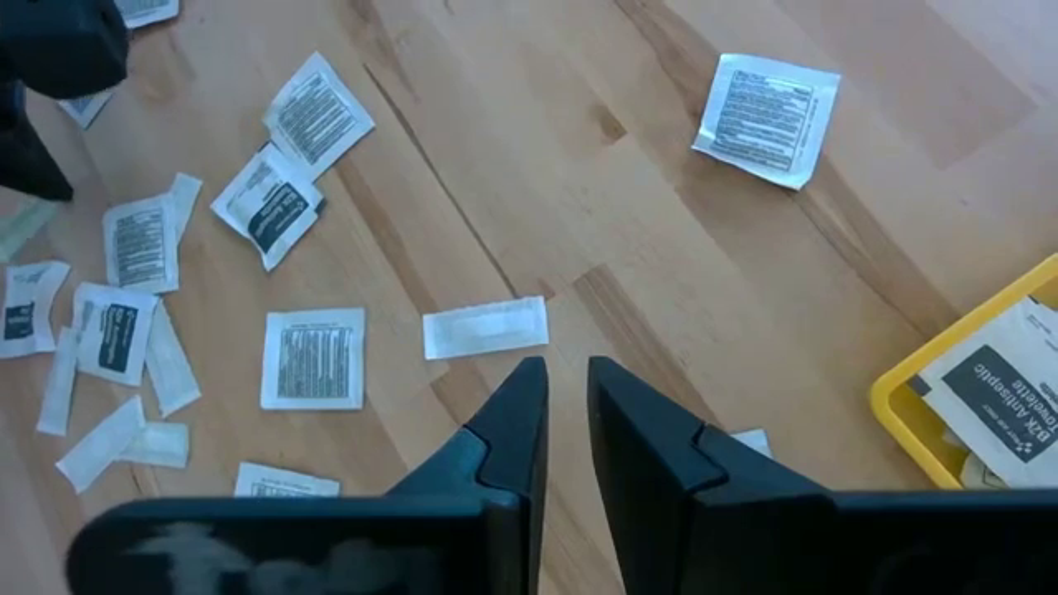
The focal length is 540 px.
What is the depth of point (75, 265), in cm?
32.0
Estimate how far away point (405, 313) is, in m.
0.265
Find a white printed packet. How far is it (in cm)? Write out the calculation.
Location: (769, 106)
Endpoints: (707, 98), (824, 134)
Size in pixels = sqrt((824 - 707)^2 + (134 - 98)^2) = 122 px
Real size ≈ 5.2 cm
Depth = focal length * real size / size in pixels = 540 * 5.2 / 122 = 23.0 cm
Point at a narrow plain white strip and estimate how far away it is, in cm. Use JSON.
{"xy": [90, 456], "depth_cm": 29.7}
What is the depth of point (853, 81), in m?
0.231
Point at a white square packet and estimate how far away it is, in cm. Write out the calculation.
Location: (35, 280)
Endpoints: (25, 354), (39, 263)
Size in pixels = sqrt((39 - 25)^2 + (354 - 263)^2) = 92 px
Real size ≈ 5.6 cm
Depth = focal length * real size / size in pixels = 540 * 5.6 / 92 = 32.9 cm
